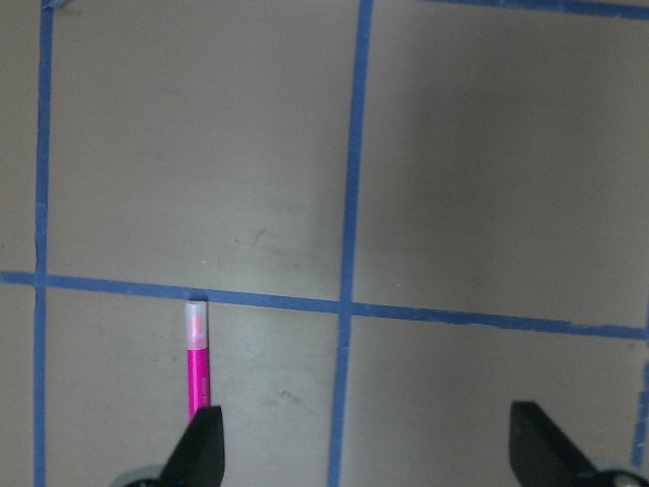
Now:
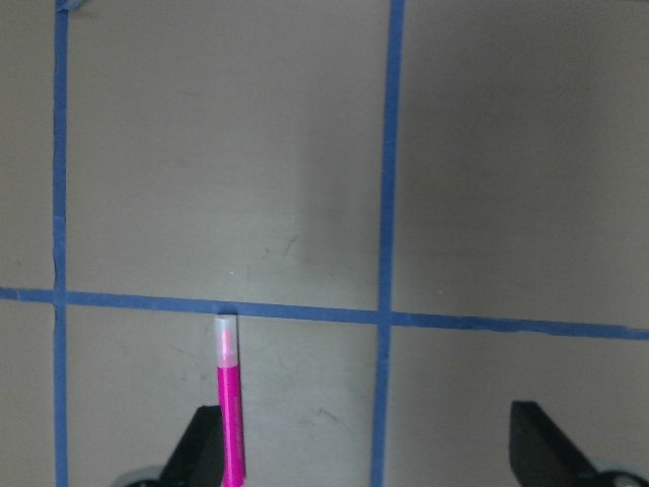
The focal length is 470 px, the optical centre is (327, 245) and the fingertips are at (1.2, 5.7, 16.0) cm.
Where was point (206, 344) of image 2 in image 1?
[177, 328]
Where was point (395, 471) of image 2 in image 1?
[353, 450]
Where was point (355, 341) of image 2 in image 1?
[317, 328]
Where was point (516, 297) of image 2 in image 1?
[469, 292]
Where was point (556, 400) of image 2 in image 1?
[500, 389]
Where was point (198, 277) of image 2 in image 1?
[171, 265]
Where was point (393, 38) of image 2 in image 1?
[361, 44]
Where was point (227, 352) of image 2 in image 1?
[197, 336]
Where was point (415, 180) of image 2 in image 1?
[378, 179]
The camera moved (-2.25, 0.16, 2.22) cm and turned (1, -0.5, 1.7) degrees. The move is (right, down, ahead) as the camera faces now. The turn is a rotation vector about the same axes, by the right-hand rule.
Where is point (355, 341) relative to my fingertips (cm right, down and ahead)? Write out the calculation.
In image 1: (317, 328)
Lens distortion: small
Corrected for the turn = (317, 328) rotated by (-1, 0.5, -1.7) degrees = (324, 337)
Parallax in x = 324 - 355 = -31 px
Pixels from centre = 324 - 327 = -3 px
Depth = (focal length * move right - pixels from centre * move ahead) / parallax = (470 * (-2.25) - (-3) * 2.22) / (-31) = (-1057.5 - (-6.66)) / (-31) = -1050.84 / (-31) = 33.9 cm
Right of the camera = (x - centre x) * depth / focal length = (355 - 327) * 33.9 / 470 = 2.0 cm
Down from the camera = (y - centre y) * depth / focal length = (341 - 245) * 33.9 / 470 = 6.9 cm
From the fingertips = (right, down, depth) - fingertips = (2.0, 6.9, 33.9) - (1.2, 5.7, 16.0) = (0.8, 1.2, 17.9) cm
Between the fingers? no
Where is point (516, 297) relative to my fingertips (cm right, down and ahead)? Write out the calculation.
In image 1: (469, 292)
Lens distortion: small
Corrected for the turn = (469, 292) rotated by (-1, 0.5, -1.7) degrees = (475, 296)
Parallax in x = 475 - 516 = -41 px
Pixels from centre = 475 - 327 = 148 px
Depth = (focal length * move right - pixels from centre * move ahead) / parallax = (470 * (-2.25) - 148 * 2.22) / (-41) = (-1057.5 - 328.56) / (-41) = -1386.06 / (-41) = 33.8 cm
Right of the camera = (x - centre x) * depth / focal length = (516 - 327) * 33.8 / 470 = 13.6 cm
Down from the camera = (y - centre y) * depth / focal length = (297 - 245) * 33.8 / 470 = 3.7 cm
From the fingertips = (right, down, depth) - fingertips = (13.6, 3.7, 33.8) - (1.2, 5.7, 16.0) = (12.4, -2.0, 17.8) cm
Between the fingers? no
